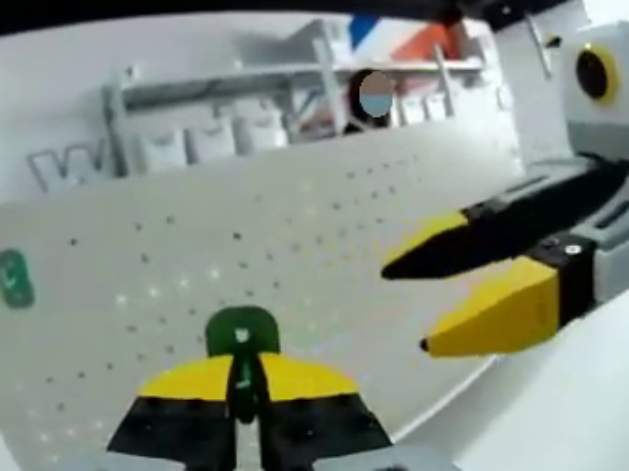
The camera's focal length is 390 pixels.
Depth reading at the point at [8, 288]? A rough figure will do.

approx. 22 centimeters

I want to know how far the point at [74, 211] is from the camera. A rough figure will do.

approx. 25 centimeters

Depth of the point at [367, 332] from the viewer? A rough figure will do.

approx. 40 centimeters

how far away is the point at [331, 112] from the camera in this shot
A rough figure will do.

approx. 269 centimeters

Need depth of the point at [121, 107] from the camera. A rough figure will do.

approx. 183 centimeters

